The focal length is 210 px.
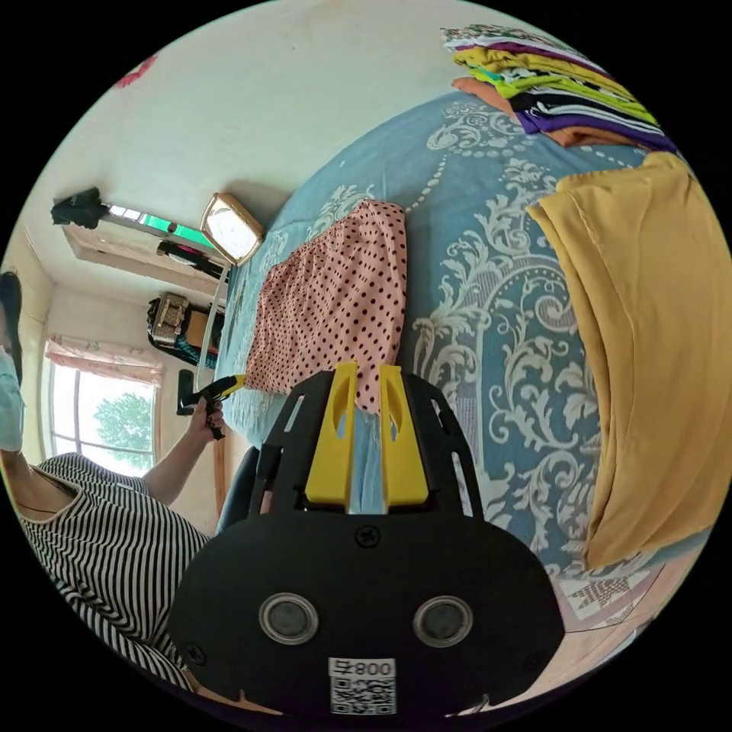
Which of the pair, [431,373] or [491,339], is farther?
[431,373]

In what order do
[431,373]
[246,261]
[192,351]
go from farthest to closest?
[192,351] > [246,261] > [431,373]

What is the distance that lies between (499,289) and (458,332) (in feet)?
0.225

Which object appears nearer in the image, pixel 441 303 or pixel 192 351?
pixel 441 303

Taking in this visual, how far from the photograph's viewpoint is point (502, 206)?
0.198 m

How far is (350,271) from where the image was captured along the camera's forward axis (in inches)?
13.83

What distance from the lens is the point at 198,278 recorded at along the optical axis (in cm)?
182.1

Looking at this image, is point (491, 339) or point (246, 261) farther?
point (246, 261)

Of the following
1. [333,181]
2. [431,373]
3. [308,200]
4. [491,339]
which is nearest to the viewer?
[491,339]

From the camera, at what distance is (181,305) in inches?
75.18

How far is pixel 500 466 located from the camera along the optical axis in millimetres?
171

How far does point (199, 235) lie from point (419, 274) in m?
1.626

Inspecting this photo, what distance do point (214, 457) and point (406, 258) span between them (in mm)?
4188

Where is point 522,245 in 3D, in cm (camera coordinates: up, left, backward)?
(14.7, -17.8, -18.4)

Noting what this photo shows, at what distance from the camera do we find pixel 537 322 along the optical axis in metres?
0.171

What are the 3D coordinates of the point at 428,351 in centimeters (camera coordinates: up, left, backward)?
(2.7, -7.1, -25.3)

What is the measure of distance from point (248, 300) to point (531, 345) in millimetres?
1052

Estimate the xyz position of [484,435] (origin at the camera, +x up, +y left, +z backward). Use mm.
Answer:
(-61, -115, -190)

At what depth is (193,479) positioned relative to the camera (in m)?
2.617

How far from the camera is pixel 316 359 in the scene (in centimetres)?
37.0

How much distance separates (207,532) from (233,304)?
14.222 feet

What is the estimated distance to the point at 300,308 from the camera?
45.4cm

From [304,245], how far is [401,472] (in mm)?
638
